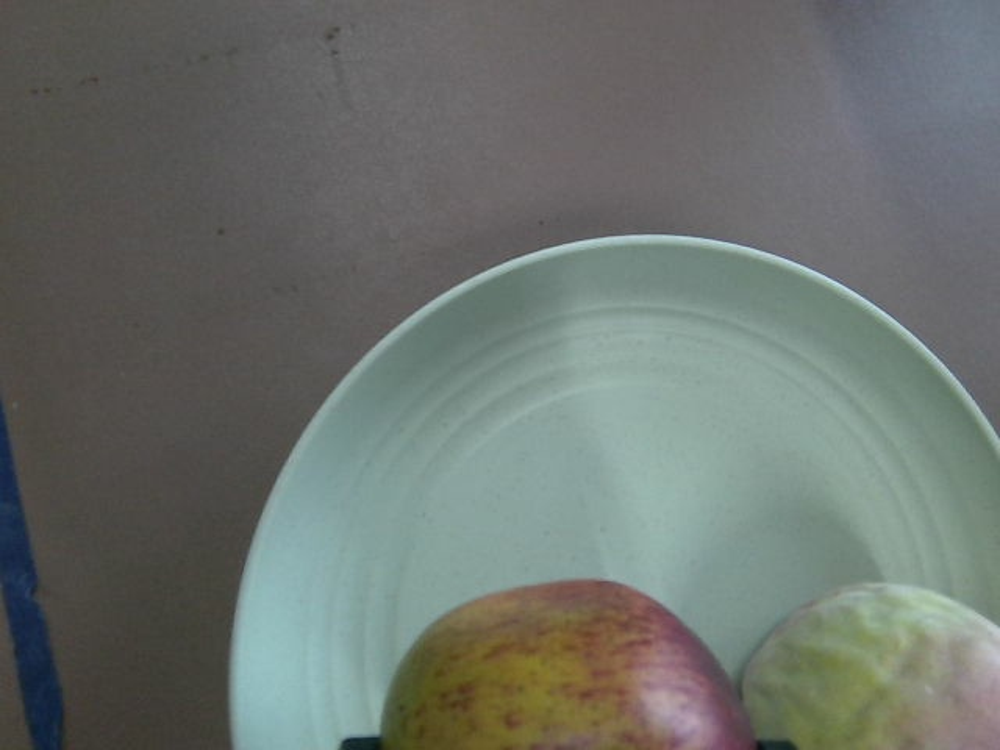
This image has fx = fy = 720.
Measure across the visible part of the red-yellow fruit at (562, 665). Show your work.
Physical span ≈ 6.9 cm
Edge pixels: (400, 665), (717, 665)
Span in the image = 717 − 400 = 317 px
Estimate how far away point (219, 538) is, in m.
0.212
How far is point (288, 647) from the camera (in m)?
0.189
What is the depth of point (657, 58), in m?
0.249
